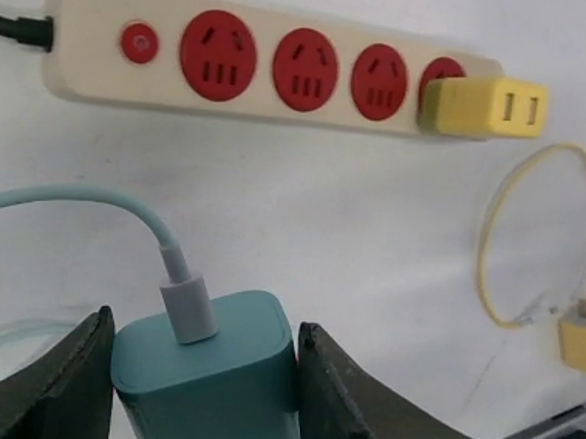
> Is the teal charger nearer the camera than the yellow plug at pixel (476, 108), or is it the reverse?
The teal charger.
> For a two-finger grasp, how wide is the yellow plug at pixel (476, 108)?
2.7 centimeters.
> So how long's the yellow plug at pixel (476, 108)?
5.8 centimeters.
